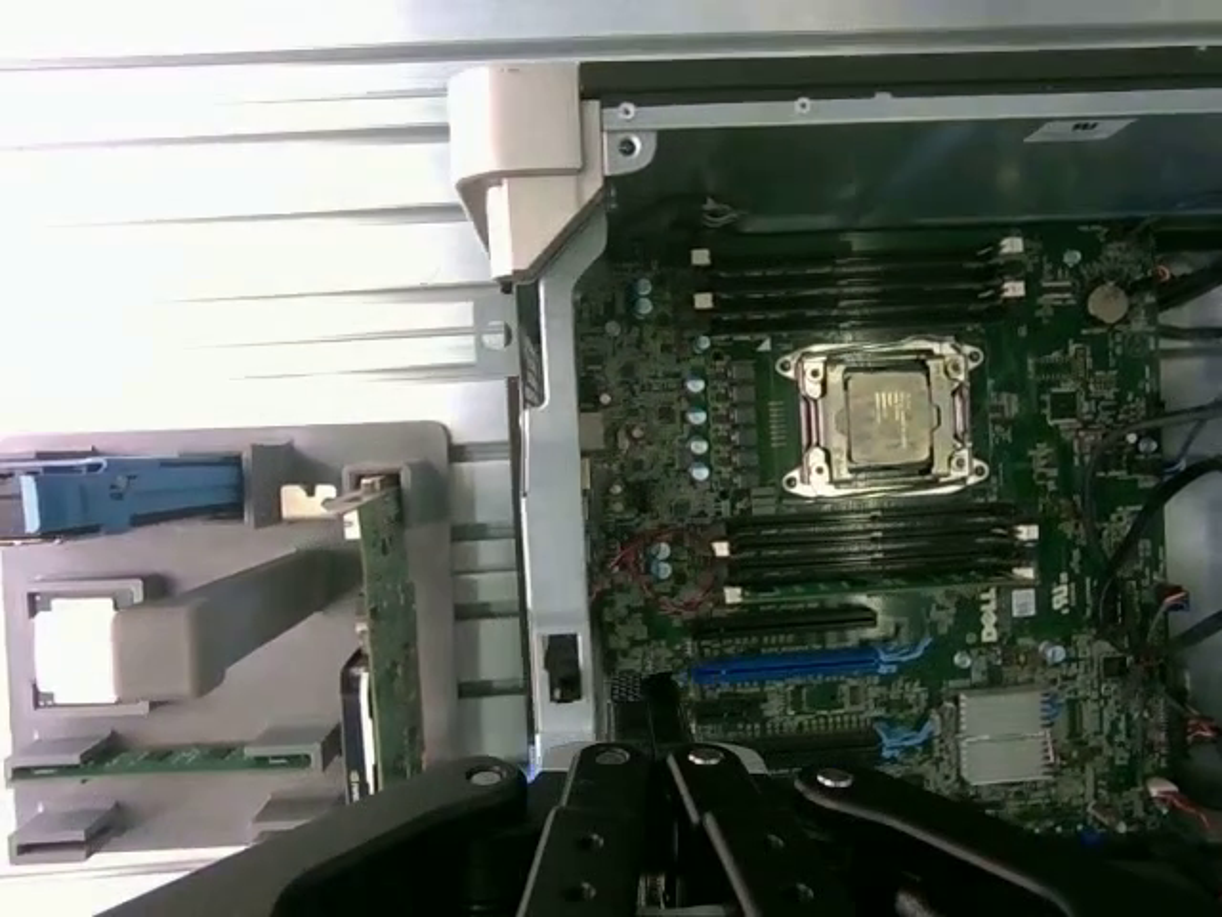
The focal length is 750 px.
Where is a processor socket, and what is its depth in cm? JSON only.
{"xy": [884, 405], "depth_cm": 35.8}
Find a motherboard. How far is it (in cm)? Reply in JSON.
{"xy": [842, 430], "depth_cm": 35.9}
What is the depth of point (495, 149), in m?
0.208
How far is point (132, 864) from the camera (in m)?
0.380
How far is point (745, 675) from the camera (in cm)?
35.9
